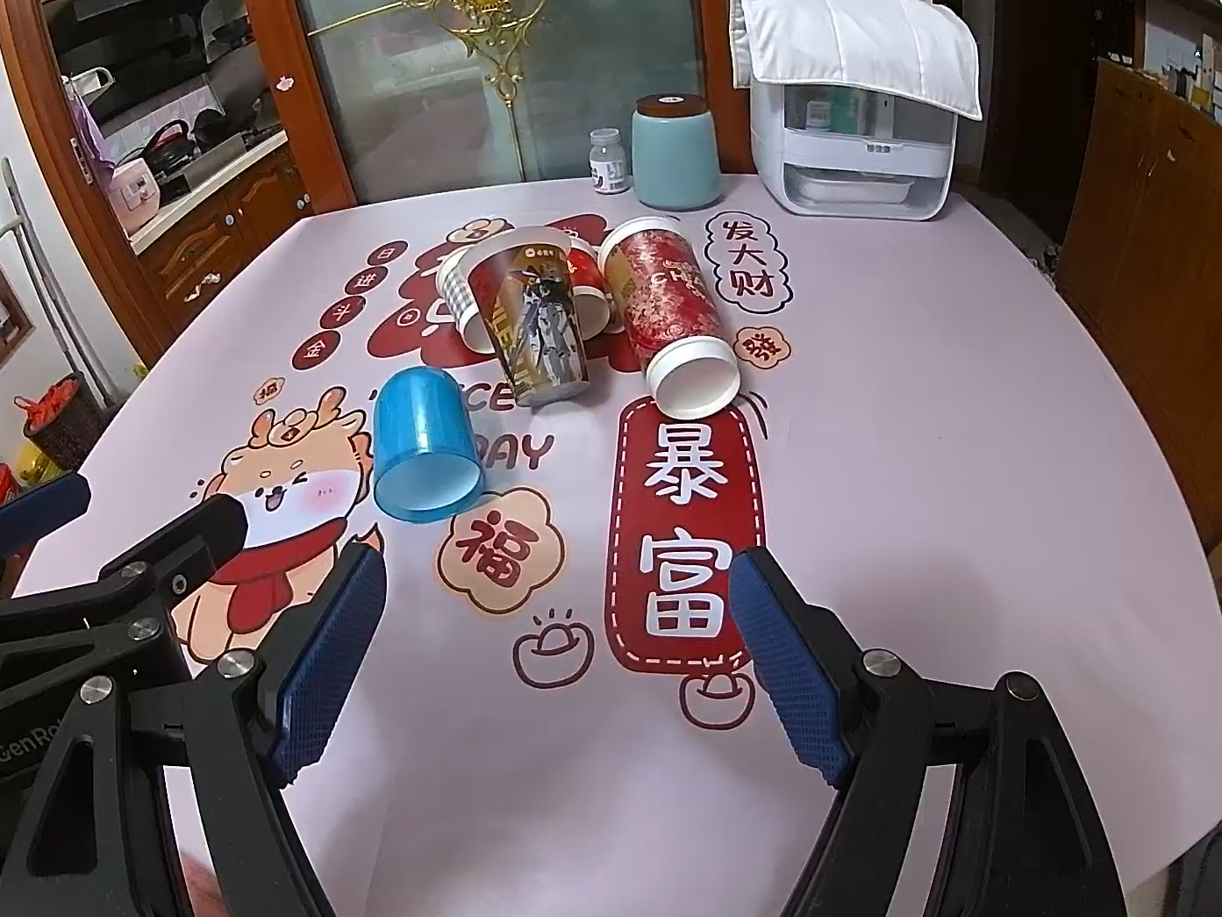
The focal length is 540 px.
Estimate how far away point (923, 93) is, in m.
0.411
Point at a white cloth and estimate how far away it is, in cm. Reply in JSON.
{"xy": [794, 31], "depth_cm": 41.9}
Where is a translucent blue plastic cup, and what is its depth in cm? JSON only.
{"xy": [428, 474], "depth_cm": 33.6}
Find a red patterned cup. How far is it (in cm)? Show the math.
Location: (647, 264)
Opposite edges: (627, 335), (712, 300)
Size in pixels = √((712 − 627)² + (335 − 300)²) = 92 px
True size ≈ 6.8 cm
Distance from the camera = focal length × true size ÷ size in pixels = 540 × 6.8 ÷ 92 = 39.9 cm
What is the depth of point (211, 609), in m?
0.319
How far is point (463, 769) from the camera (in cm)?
23.6
